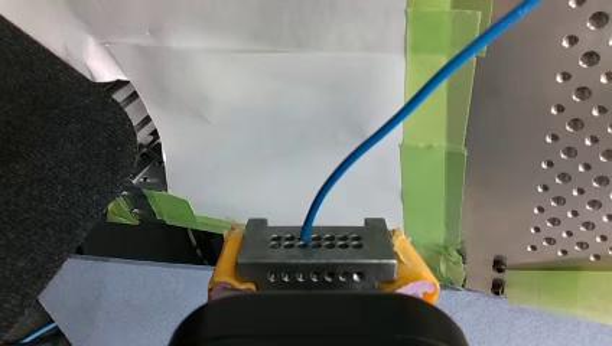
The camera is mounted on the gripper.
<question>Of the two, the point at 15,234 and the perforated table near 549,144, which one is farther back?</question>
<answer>The point at 15,234 is further.</answer>
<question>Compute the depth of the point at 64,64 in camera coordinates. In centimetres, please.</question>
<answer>About 40.3 centimetres.</answer>
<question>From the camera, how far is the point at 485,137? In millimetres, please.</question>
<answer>It's about 275 millimetres away.</answer>
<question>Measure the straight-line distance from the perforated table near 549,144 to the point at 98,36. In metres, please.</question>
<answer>Around 0.365 metres, point to point.</answer>
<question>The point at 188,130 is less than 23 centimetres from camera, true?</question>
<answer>no</answer>
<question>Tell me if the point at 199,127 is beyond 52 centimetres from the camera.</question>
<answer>no</answer>
